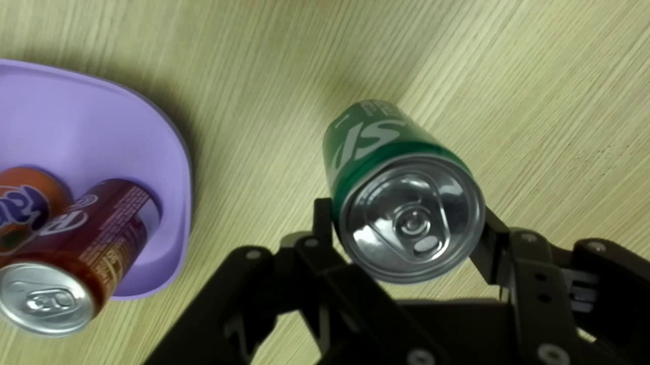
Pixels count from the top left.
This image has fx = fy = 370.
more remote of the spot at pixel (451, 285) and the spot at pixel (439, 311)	the spot at pixel (451, 285)
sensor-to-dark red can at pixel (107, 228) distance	23.7 cm
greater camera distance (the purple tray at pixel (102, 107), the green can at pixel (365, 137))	the purple tray
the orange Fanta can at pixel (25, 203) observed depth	25.5 cm
